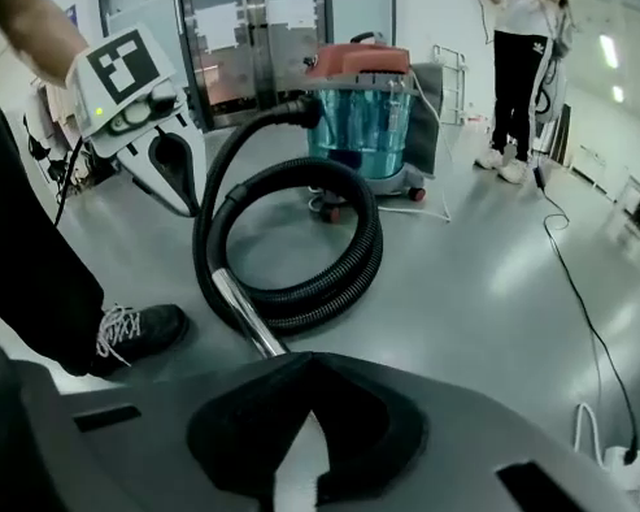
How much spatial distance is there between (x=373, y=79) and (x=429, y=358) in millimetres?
587

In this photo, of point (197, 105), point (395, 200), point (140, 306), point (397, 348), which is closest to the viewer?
point (397, 348)

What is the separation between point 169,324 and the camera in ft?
1.00

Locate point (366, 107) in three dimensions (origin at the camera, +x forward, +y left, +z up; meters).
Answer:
(0.396, -0.113, 0.352)

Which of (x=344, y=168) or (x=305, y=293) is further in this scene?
(x=344, y=168)

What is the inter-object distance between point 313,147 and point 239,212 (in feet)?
0.94

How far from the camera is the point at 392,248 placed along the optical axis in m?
0.49

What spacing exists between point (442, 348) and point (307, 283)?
0.897 feet

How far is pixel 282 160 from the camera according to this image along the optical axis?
0.99m

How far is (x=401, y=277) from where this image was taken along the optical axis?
1.389 feet

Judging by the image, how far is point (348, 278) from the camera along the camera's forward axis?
12.88 inches

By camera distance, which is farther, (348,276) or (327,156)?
(327,156)

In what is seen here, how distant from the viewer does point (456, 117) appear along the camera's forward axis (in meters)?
2.32

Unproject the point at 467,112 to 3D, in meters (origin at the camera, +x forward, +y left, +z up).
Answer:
(2.357, -2.429, 2.343)

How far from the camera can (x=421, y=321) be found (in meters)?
0.35

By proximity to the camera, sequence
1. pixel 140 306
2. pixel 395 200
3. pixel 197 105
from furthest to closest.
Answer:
1. pixel 197 105
2. pixel 395 200
3. pixel 140 306

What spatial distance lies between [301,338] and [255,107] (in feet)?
9.26

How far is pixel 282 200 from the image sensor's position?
0.67 m

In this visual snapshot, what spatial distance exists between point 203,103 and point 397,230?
2745mm

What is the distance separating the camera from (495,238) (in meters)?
0.51

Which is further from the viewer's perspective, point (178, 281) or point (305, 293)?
point (178, 281)

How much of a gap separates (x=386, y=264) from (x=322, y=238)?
0.18 m

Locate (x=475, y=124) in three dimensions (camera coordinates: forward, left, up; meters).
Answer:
(2.511, -2.698, 2.274)
